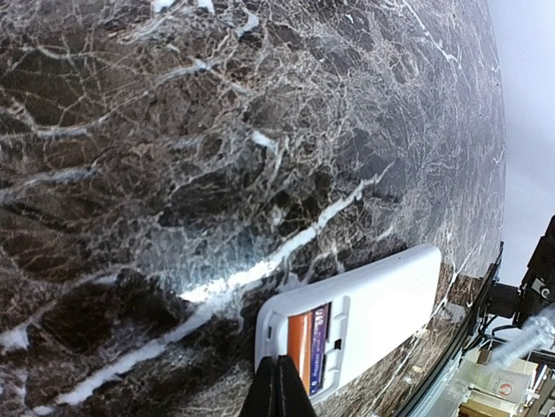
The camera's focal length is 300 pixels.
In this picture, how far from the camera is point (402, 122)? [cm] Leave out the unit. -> 15.3
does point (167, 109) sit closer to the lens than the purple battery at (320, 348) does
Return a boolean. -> true
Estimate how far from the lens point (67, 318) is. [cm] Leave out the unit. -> 6.1
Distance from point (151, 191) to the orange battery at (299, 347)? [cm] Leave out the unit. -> 7.0
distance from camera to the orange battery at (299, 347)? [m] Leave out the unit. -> 0.095
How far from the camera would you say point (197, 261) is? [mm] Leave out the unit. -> 85
